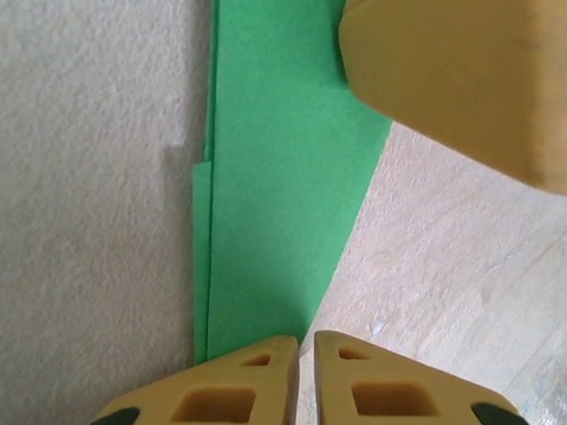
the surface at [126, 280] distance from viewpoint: 7 cm.
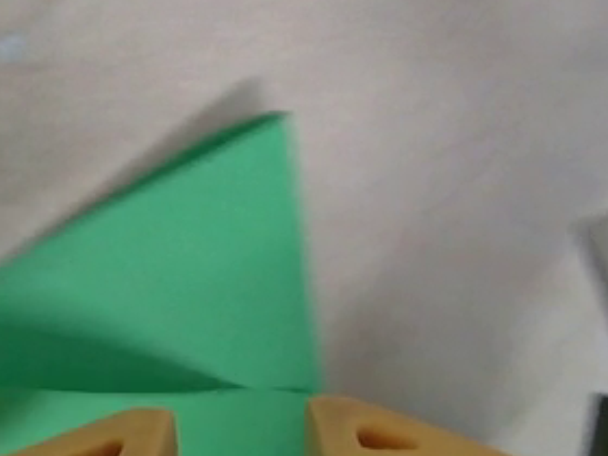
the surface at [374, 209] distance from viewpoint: 17 cm.
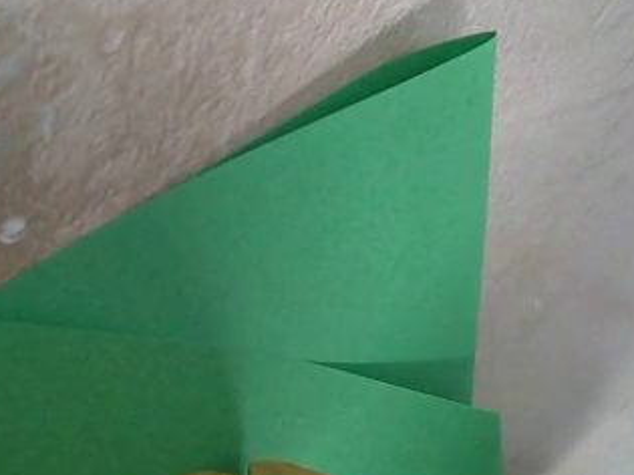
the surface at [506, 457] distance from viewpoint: 16 cm.
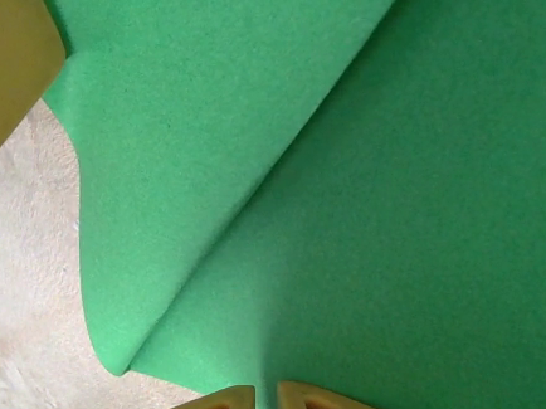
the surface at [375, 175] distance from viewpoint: 6 cm.
